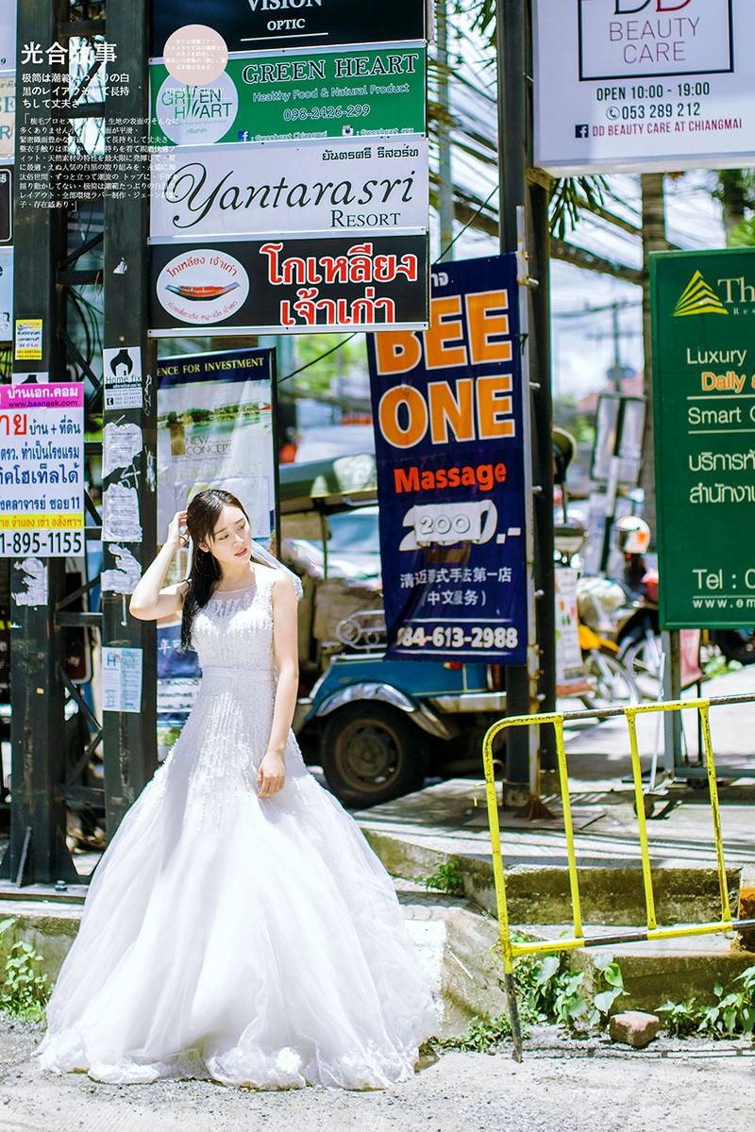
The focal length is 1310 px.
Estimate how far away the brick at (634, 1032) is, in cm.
516.0
